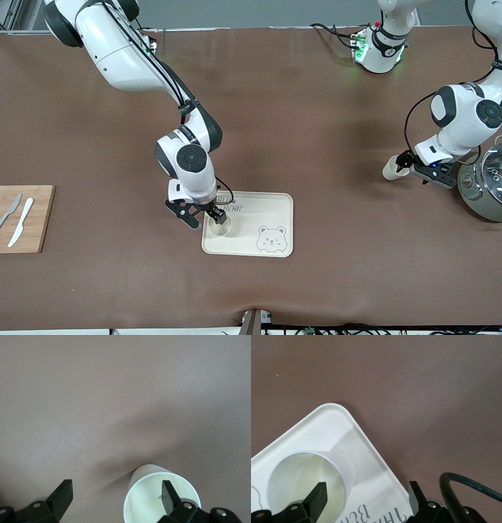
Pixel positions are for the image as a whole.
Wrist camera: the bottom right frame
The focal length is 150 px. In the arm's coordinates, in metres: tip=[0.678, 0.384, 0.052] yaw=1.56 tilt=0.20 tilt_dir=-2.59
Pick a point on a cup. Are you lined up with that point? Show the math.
Cup: pixel (310, 483)
Where the gripper would land: (373, 473)
Offset right in the image ≈ -0.078 m
Offset up in the image ≈ -0.008 m
Image right, in the arm's axes = (cos(yaw), sin(yaw)) = (cos(1.56), sin(1.56)) = (0.011, 1.000)
Image up, in the arm's axes = (-sin(yaw), cos(yaw)) = (-1.000, 0.011)
Move = offset right · image right + offset up · image up = -0.078 · (0.011, 1.000) + (-0.008) · (-1.000, 0.011) = (0.007, -0.078) m
New position = tip + move = (0.678, 0.384) + (0.007, -0.078) = (0.685, 0.306) m
Distance to move = √(0.007² + (-0.078)²) = 0.078 m
Lined up (within 0.02 m)? 0.078 ≥ 0.02, so no
